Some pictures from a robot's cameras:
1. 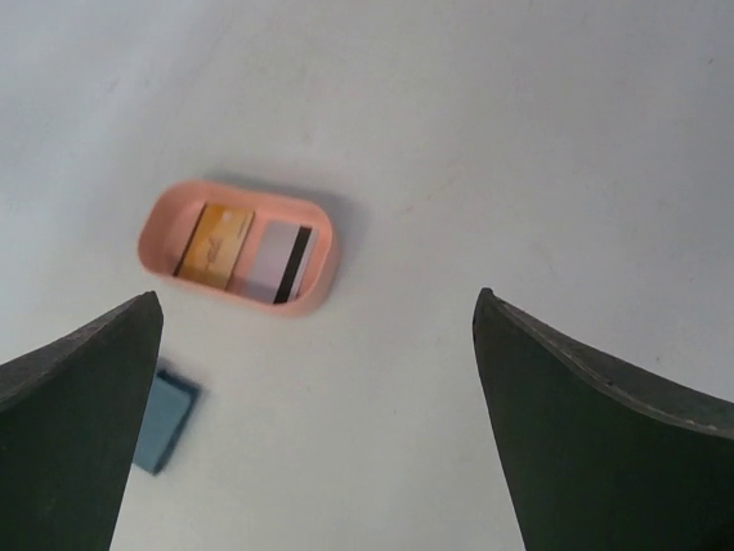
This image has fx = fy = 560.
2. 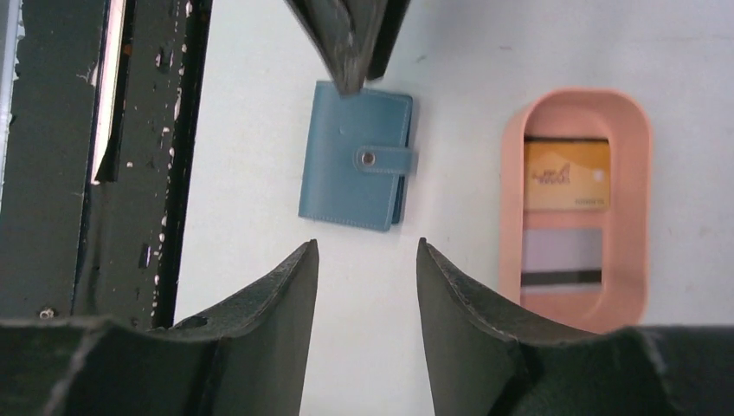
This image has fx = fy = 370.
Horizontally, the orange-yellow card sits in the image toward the right.
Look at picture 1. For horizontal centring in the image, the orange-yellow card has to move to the right.
